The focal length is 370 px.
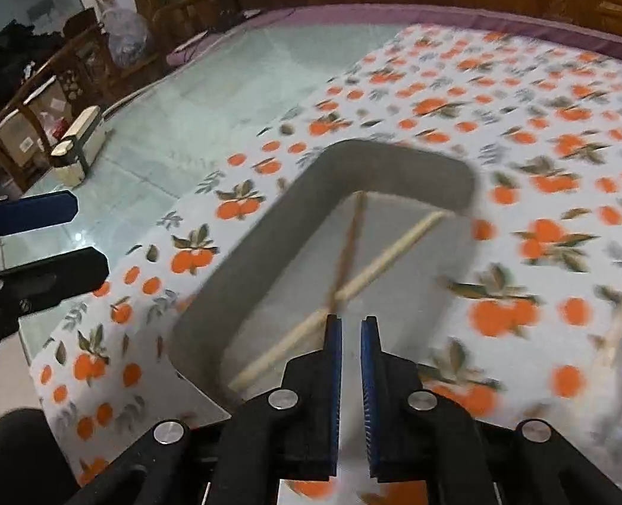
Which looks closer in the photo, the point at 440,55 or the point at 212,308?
the point at 212,308

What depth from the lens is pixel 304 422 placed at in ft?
0.261

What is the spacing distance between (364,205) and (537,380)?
19.0 cm

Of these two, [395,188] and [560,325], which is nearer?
[560,325]

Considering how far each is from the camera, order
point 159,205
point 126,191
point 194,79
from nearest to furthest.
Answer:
1. point 159,205
2. point 126,191
3. point 194,79

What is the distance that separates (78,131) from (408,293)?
0.595 metres

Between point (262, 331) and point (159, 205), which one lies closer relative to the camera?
point (262, 331)

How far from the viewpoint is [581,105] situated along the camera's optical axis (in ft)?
1.043

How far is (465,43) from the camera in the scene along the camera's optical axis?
48.9 cm

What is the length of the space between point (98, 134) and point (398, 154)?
1.944ft

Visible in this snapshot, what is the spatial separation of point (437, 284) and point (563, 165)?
0.591ft

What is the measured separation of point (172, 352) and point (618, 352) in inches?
10.63

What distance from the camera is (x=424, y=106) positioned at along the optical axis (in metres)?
0.383

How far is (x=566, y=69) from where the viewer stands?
0.377 m

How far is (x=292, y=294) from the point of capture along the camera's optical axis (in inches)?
10.32

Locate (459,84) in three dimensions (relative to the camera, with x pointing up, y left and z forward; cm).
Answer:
(21.2, -18.4, 39.9)

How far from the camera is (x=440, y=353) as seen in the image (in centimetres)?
20.5

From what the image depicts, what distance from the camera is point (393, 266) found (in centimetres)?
25.2

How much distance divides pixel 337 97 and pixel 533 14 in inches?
37.40

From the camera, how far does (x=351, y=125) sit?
38.9 cm

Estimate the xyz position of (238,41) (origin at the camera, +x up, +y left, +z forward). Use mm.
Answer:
(534, 199, 813)

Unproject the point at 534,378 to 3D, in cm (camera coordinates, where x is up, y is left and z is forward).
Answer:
(-7.5, -12.8, 17.5)

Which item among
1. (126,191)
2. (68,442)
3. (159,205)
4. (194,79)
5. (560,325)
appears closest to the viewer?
(560,325)
